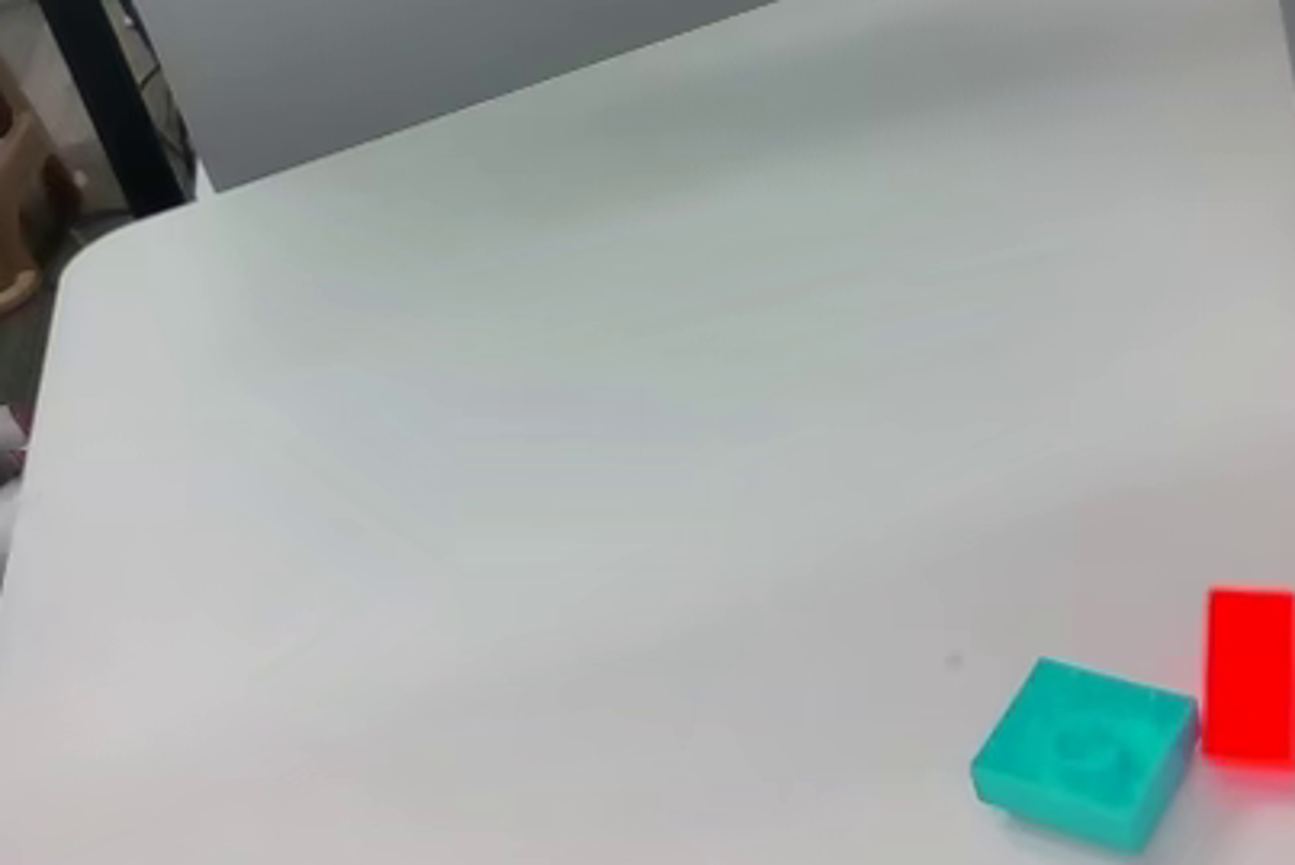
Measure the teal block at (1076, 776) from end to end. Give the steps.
True span ≈ 3.2 cm
Edge pixels: (1058, 831), (1110, 675)
Span in pixels = √((1110 - 1058)² + (831 - 675)²) = 164 px
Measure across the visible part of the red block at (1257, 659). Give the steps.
True span ≈ 3.1 cm
Edge pixels: (1251, 763), (1261, 592)
Span in pixels = √((1261 - 1251)² + (763 - 592)²) = 171 px
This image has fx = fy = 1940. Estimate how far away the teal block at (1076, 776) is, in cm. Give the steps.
Depth = focal length · true span / span in pixels = 1940 · 3.2 / 164 = 37.9 cm
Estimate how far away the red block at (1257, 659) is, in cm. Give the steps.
Depth = focal length · true span / span in pixels = 1940 · 3.1 / 171 = 35.2 cm
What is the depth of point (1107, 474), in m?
0.442
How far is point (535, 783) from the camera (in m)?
0.414
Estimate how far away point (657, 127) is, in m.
0.672
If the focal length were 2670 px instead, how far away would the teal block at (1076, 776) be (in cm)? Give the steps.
Depth = focal length · true span / span in pixels = 2670 · 3.2 / 164 = 52.1 cm
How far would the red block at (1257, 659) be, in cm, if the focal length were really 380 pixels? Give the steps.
Depth = focal length · true span / span in pixels = 380 · 3.1 / 171 = 6.9 cm
